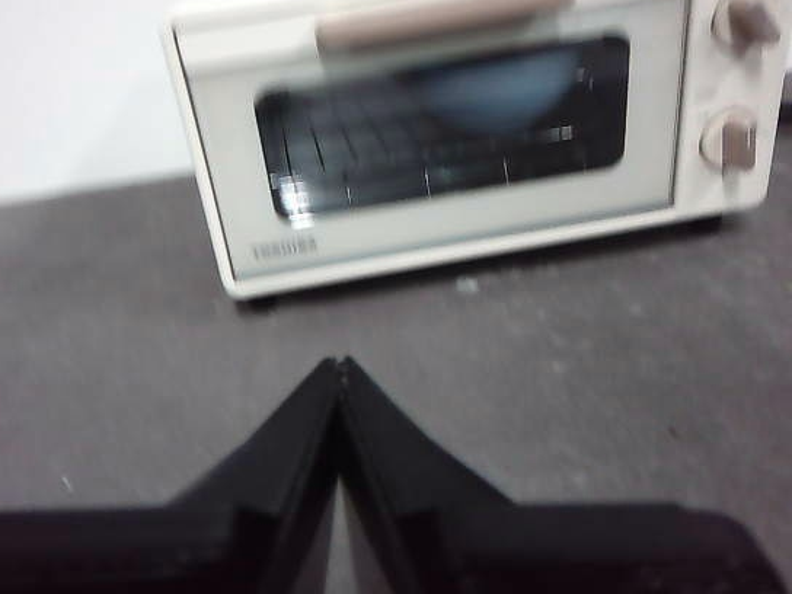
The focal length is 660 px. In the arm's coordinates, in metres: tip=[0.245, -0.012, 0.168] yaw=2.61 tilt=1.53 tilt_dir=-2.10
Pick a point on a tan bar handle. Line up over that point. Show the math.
Tan bar handle: at (386, 25)
Going straight down, the gripper lands: below the picture
Error right in the picture ≈ 0.031 m
Error up in the picture ≈ 0.253 m
Picture right, in the arm's axes = (cos(yaw), sin(yaw)) = (cos(2.61), sin(2.61)) = (-0.862, 0.507)
Picture up, in the arm's axes = (-sin(yaw), cos(yaw)) = (-0.507, -0.862)
Move = error right × picture right + error up × picture up = 0.031 × (-0.862, 0.507) + 0.253 × (-0.507, -0.862) = (-0.155, -0.202) m
Target = tip + move = (0.245, -0.012) + (-0.155, -0.202) = (0.090, -0.214) m
Length of the move = √((-0.155)² + (-0.202)²) = 0.255 m
Lined up before moving (within 0.02 m)? 0.255 ≥ 0.02, so no
